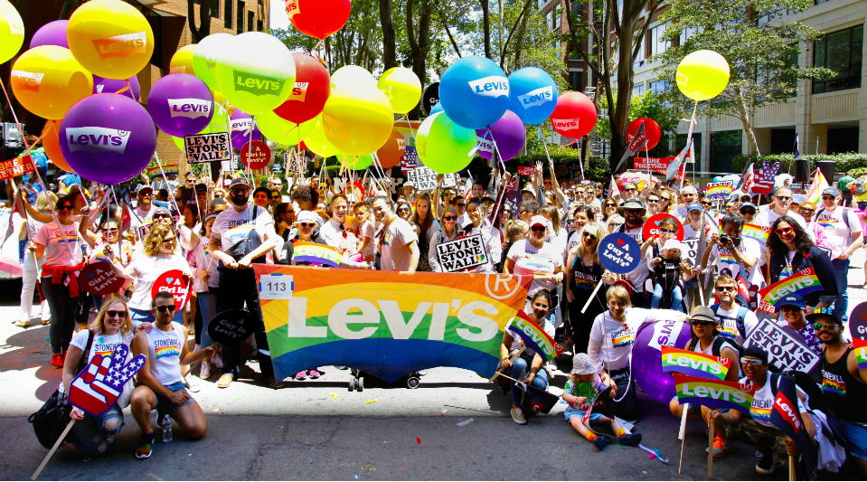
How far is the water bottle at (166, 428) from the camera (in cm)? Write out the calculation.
Opposite edges: (166, 414), (167, 442)
Actual size ≈ 21.0 cm
Size in pixels = √((167 - 166)² + (442 - 414)²) = 28 px
Focal length ≈ 660 px
Distance = focal length × actual size / size in pixels = 660 × 21.0 / 28 = 495.0 cm
